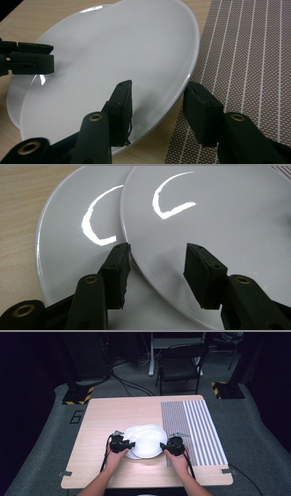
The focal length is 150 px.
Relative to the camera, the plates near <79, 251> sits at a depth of 9.8 centimetres.
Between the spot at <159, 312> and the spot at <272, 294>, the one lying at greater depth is the spot at <272, 294>.
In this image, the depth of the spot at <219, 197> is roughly 16.9 centimetres.
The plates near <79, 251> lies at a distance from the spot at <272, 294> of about 14.7 centimetres.
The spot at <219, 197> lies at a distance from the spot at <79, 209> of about 14.9 centimetres.
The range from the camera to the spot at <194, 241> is 12.7 centimetres.
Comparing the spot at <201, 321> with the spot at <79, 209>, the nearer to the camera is the spot at <201, 321>.
